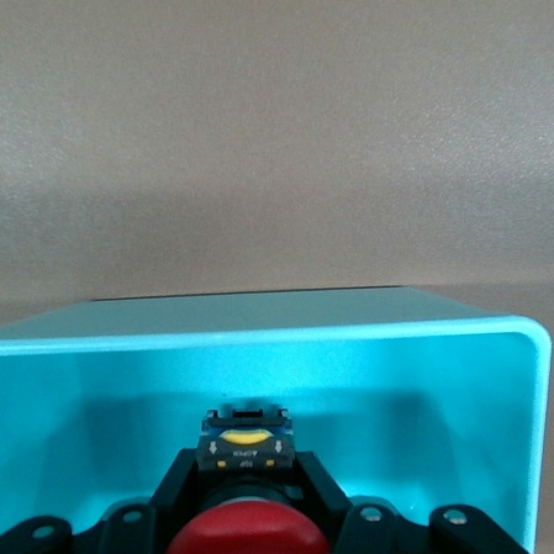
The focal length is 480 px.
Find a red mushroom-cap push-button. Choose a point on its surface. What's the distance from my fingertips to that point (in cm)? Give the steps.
Where the fingertips would meet: pixel (250, 474), depth ≈ 16.4 cm
Red mushroom-cap push-button: pixel (243, 545), depth ≈ 10.3 cm
Forward = object depth − fingertip depth = 10.3 − 16.4 = -6.1 cm
Right of the fingertips ≈ 0.2 cm
Down from the fingertips ≈ -0.8 cm
Total distance = √(forward² + right² + down²) = √((-6.1)² + 0.2² + (-0.8)²) = 6.2 cm
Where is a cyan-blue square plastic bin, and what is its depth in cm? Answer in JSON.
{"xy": [400, 388], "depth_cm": 17.5}
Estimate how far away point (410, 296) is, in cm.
14.5
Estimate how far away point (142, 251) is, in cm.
16.5
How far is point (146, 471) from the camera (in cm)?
18.3
